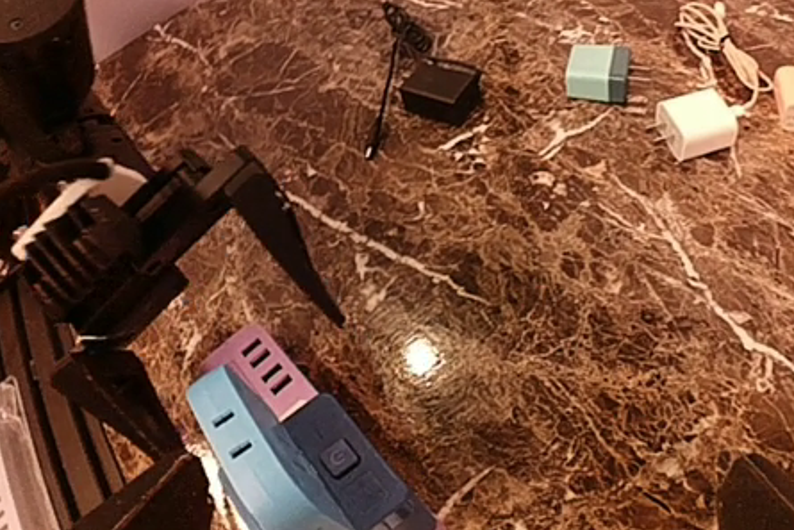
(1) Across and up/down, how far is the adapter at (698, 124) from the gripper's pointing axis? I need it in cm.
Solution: 15.1cm to the right and 3.9cm down
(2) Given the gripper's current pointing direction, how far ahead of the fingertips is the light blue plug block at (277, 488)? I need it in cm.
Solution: 3.9cm
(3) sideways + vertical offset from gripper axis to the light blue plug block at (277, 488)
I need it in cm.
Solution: 5.4cm to the left and 5.5cm down
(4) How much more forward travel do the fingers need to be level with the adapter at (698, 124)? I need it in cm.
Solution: 30.0cm
